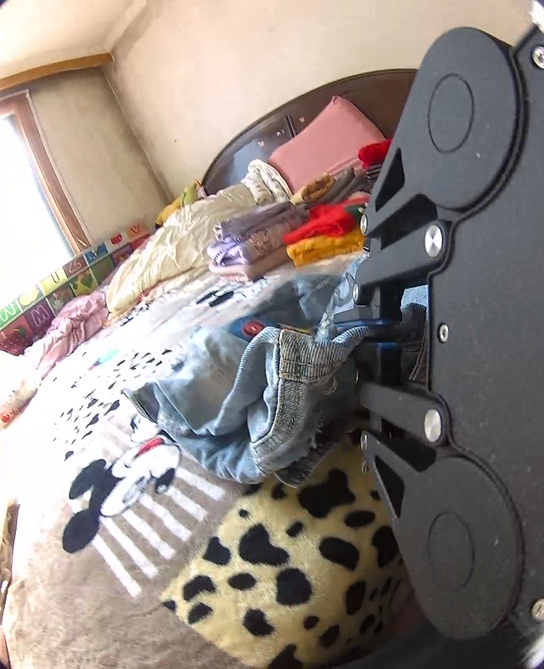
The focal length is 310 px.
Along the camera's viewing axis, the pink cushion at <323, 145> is 1.141 m out.
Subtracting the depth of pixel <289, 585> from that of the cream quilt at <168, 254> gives 1.034 m.
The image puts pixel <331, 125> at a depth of 1.083 m.
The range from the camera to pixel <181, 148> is 1.752 m.
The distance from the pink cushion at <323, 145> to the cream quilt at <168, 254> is 0.798 m.
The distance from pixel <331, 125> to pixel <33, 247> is 1.820 m.
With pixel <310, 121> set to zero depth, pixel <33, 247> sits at 0.295 m.
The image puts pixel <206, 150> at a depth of 1.676 m.
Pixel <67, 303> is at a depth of 1.577 m.
